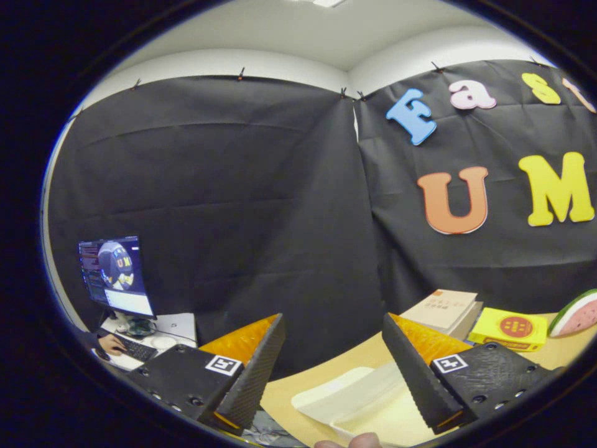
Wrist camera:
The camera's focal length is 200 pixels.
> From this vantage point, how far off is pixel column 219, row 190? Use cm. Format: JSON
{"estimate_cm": 79}
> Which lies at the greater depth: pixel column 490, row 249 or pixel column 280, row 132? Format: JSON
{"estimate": "pixel column 280, row 132"}
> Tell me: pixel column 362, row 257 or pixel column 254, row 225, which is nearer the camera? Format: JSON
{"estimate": "pixel column 254, row 225"}
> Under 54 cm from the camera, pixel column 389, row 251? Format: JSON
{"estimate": false}
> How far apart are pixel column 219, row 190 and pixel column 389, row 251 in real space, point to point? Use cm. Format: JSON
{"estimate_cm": 90}
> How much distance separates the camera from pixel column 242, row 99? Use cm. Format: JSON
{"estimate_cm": 80}
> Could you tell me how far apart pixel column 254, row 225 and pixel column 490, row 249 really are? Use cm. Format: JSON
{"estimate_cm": 101}
